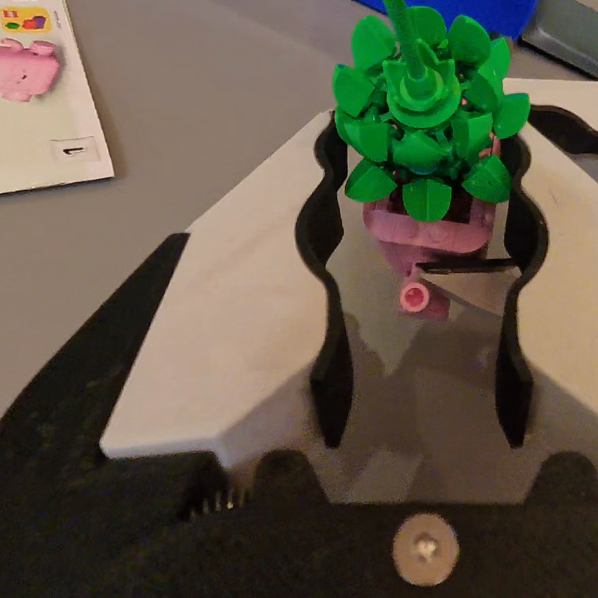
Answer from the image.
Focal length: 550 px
1. hey which is further back, point (558, 175) or point (533, 349)
point (558, 175)
2. Determine whether point (298, 373) or point (533, 133) is closer to the camera.
point (298, 373)
3. Check if point (475, 131) is closer to camera than point (76, 235). (Y/N)
Y
4. How far is it from point (76, 235) over to point (440, 411)? No need to be exact. Say it as you would aloud.
six inches
5. Range to point (440, 411)? No need to be exact. Say it as you would aloud.
nine inches
6. In the actual world, point (533, 349) is how far from point (475, 131)? No need to be exact. Say it as you would aloud.
two inches
